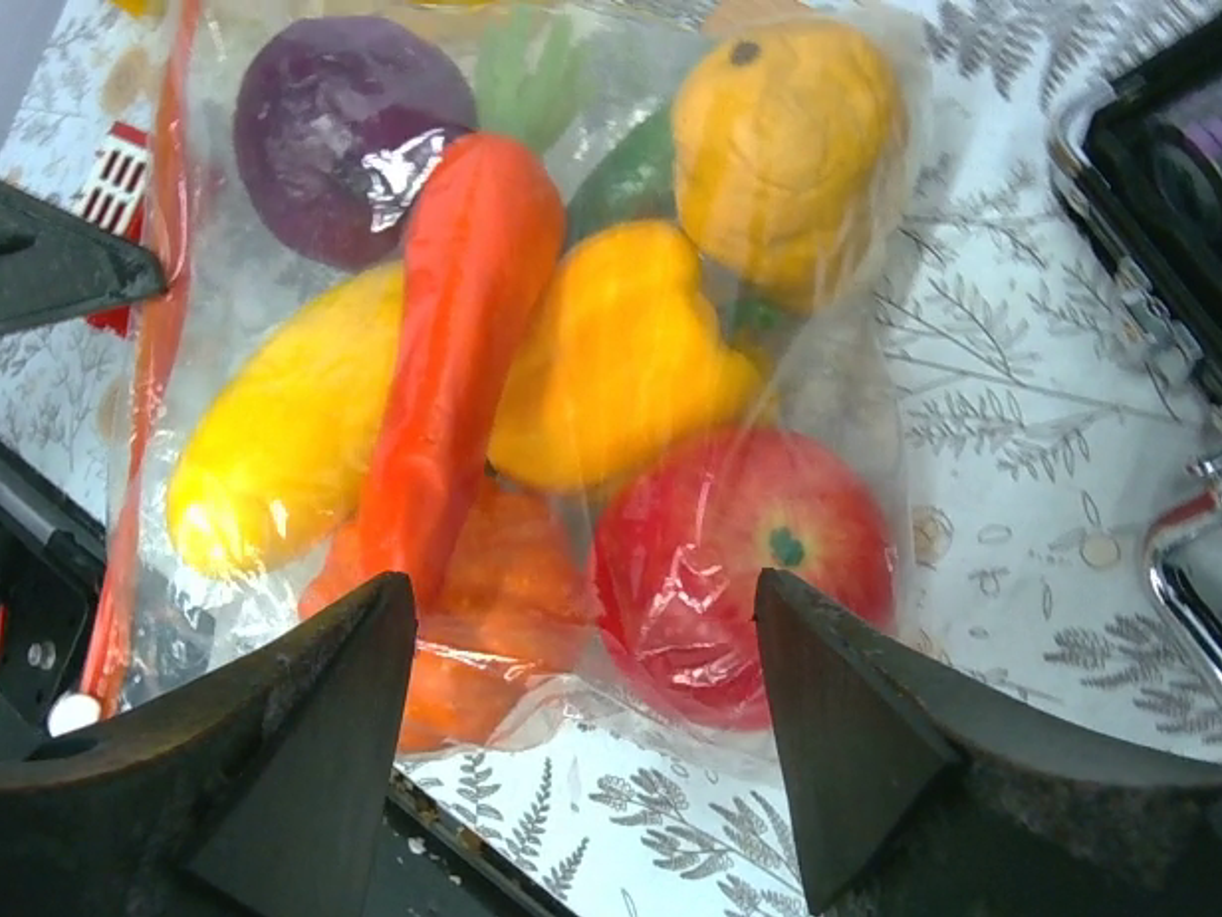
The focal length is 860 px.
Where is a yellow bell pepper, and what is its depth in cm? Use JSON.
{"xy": [629, 378], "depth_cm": 21.4}
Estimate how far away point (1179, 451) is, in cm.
21.9
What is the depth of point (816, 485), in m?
0.208
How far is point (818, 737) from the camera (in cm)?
11.0
